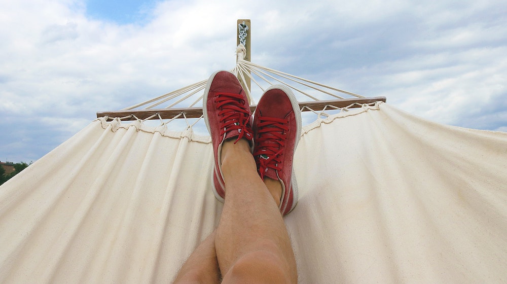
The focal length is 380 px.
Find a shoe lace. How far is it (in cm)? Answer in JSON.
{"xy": [270, 143], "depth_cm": 80.3}
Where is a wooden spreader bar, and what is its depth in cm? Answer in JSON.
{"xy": [198, 111], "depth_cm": 122.0}
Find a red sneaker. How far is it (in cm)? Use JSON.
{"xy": [225, 118], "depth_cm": 83.4}
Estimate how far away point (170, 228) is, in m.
0.734
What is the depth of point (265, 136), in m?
0.822
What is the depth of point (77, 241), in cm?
70.4
